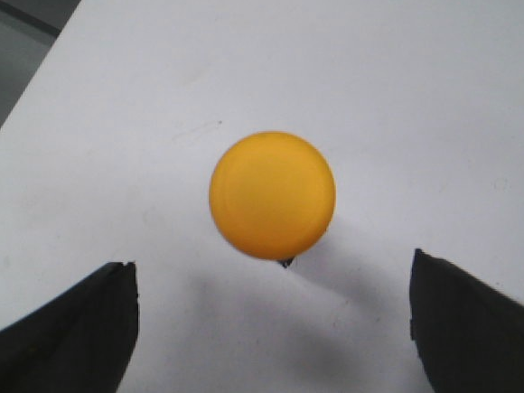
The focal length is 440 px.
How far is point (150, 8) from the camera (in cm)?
22.5
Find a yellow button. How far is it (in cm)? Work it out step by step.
Location: (271, 194)
Edges: (244, 253), (301, 138)
Size in the image = √((301 - 244)² + (253 - 138)²) = 128 px
Real size ≈ 3.9 cm
Distance from the camera = focal length × real size / size in the image = 440 × 3.9 / 128 = 13.4 cm
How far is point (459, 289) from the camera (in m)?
0.10
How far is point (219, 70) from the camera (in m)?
0.22
